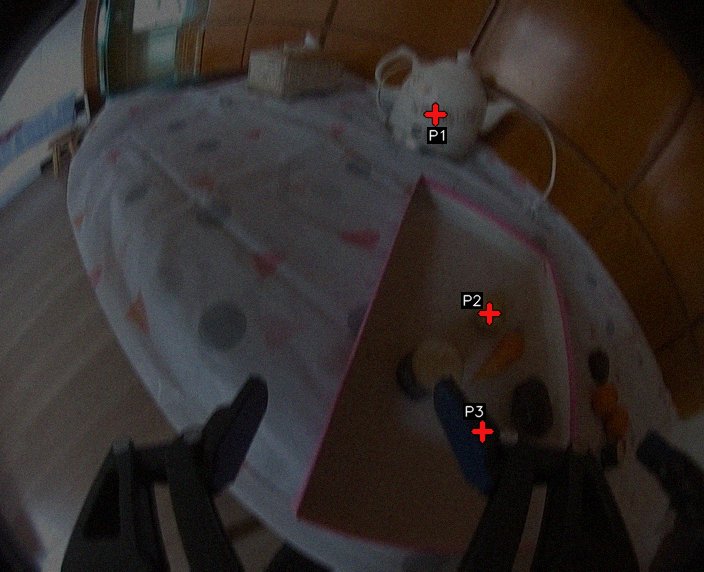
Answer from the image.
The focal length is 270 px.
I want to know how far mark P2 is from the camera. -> Approximately 18.5 cm
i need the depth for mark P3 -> Approximately 7.3 cm
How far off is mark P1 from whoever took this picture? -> Approximately 30.7 cm
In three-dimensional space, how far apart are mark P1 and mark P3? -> Approximately 40.5 cm
